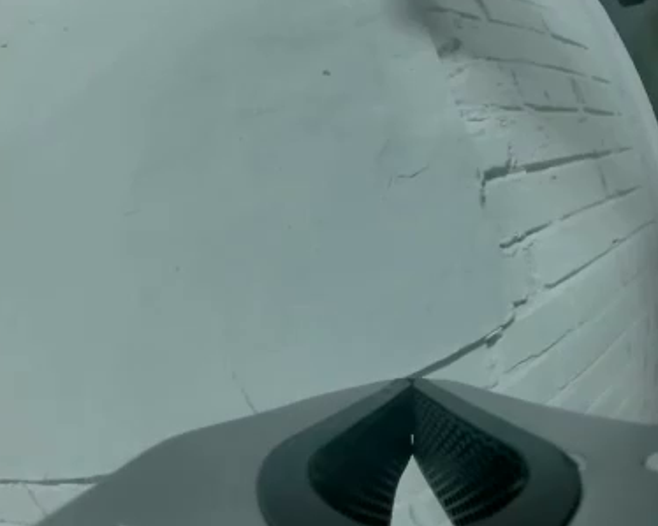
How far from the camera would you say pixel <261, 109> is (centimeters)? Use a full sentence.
The depth of pixel <261, 109> is 16.9cm.

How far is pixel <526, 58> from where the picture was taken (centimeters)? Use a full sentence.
The distance between the lens and pixel <526, 58> is 19.6cm.

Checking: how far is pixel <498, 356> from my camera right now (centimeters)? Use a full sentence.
The camera sees pixel <498, 356> at a depth of 18.9cm.

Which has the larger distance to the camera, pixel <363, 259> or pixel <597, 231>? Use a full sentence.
Between pixel <597, 231> and pixel <363, 259>, the one that lies farther from the camera is pixel <597, 231>.

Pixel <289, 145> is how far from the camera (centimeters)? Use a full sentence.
The estimated depth of pixel <289, 145> from the camera is 17.1cm.

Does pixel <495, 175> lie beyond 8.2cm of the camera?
Yep

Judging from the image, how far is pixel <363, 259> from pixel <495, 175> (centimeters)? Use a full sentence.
The 3D distance between pixel <363, 259> and pixel <495, 175> comes to 13.9cm.

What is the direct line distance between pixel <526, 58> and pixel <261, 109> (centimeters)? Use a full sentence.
The distance of pixel <526, 58> from pixel <261, 109> is about 29.0cm.

